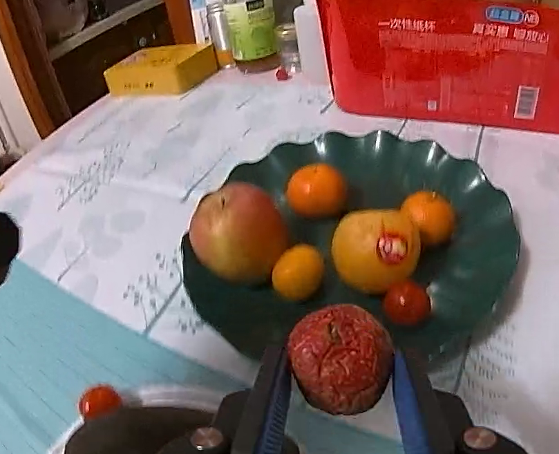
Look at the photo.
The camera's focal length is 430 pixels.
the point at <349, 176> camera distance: 14.4 in
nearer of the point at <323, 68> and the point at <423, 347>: the point at <423, 347>
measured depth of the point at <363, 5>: 14.1 in
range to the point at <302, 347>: 4.4 in
